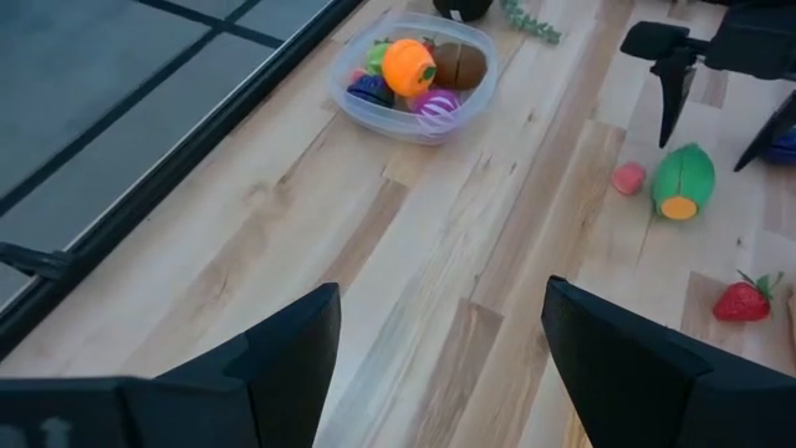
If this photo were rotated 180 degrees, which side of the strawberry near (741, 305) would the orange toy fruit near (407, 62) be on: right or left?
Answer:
right
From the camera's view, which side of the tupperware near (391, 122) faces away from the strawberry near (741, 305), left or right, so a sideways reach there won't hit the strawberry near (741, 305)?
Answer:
left
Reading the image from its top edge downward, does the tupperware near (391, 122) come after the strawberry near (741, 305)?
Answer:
no
